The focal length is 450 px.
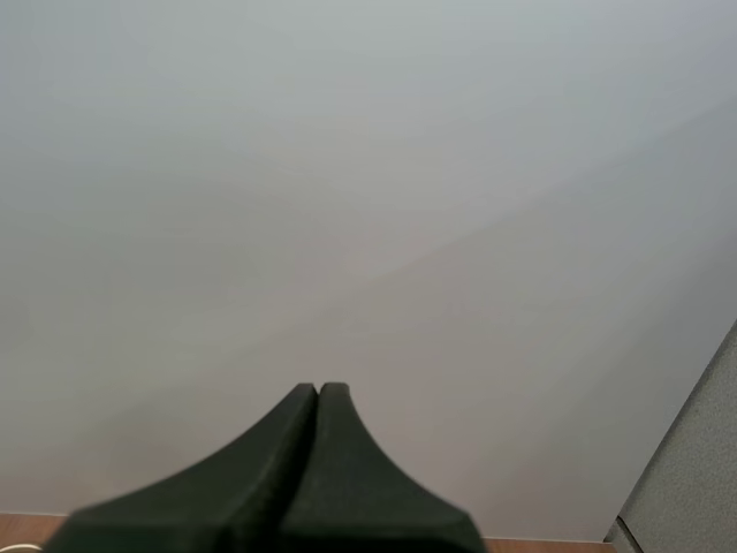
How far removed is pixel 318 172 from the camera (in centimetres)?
35.0

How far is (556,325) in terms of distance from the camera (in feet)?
1.41

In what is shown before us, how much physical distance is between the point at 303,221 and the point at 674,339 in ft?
1.25

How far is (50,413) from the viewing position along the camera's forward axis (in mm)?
462

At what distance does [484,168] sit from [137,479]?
507 mm

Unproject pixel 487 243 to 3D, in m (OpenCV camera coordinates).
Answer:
(0.100, -0.032, 0.384)

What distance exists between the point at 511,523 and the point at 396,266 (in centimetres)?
40.5

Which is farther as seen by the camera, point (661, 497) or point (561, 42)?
point (661, 497)

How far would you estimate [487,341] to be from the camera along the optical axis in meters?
0.43

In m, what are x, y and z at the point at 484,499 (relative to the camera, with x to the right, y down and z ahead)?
(0.140, 0.270, 0.548)

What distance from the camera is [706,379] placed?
0.47m

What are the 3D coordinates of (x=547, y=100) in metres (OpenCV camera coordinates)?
(0.131, -0.135, 0.330)

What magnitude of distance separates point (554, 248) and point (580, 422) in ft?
0.74

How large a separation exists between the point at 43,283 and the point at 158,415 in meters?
0.17

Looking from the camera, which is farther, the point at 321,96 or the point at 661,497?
the point at 661,497

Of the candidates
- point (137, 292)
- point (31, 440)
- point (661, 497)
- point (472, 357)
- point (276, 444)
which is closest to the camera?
point (276, 444)

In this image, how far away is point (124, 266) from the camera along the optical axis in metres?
0.39

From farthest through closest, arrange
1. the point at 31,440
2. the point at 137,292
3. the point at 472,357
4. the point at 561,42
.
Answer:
the point at 31,440 → the point at 472,357 → the point at 137,292 → the point at 561,42

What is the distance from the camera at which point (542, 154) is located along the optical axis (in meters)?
0.35

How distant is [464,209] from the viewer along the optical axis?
36.9 cm

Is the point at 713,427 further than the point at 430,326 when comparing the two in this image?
Yes

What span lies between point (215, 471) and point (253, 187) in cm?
31.4

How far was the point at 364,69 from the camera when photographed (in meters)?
0.32
